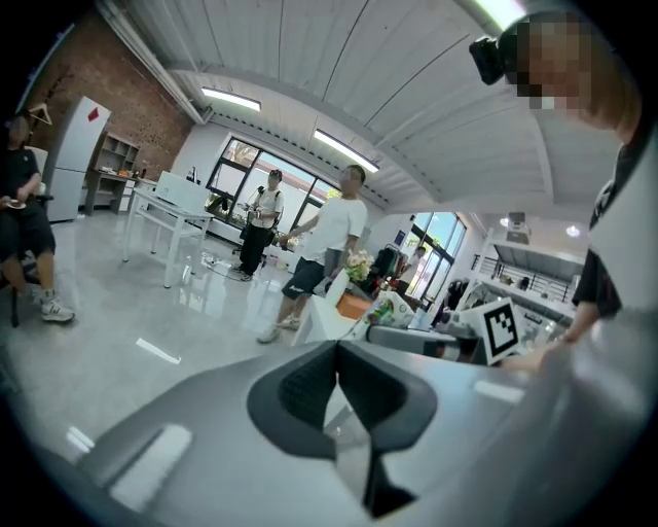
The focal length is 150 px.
farther from camera: pixel (437, 261) or pixel (279, 274)?
pixel (437, 261)

Relative to the camera, is pixel (377, 140) nearer than pixel (226, 157)?
yes

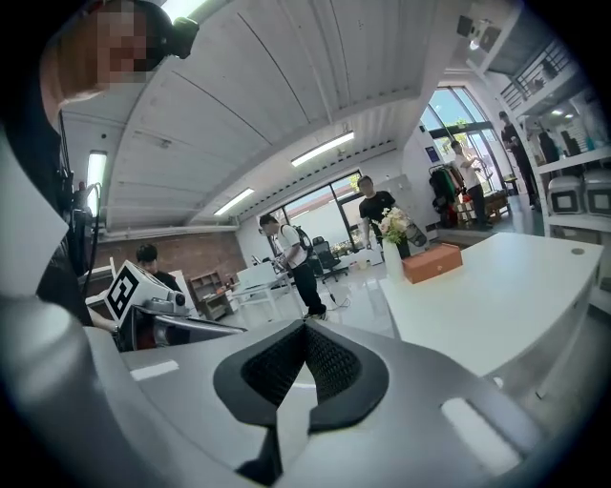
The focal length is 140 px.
farther from camera: pixel (220, 229) or pixel (361, 131)?
pixel (220, 229)

Relative to the camera, is pixel (248, 308) nearer than pixel (296, 206)?
yes

